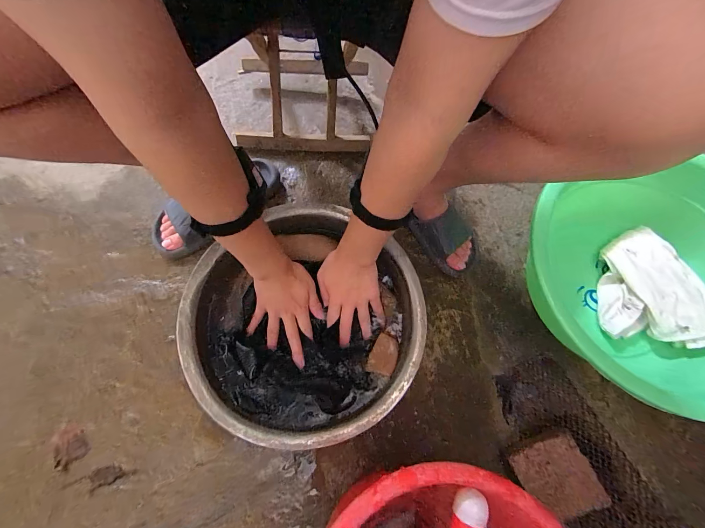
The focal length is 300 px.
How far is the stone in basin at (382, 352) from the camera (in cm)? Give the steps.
Endpoints: (390, 334), (377, 374)
True size ~ 7.0 cm
Size in the image = sqrt((390 - 377)**2 + (374 - 334)**2) = 42 px
Distance = focal length * true size / size in the image = 300 * 7.0 / 42 = 50.0 cm
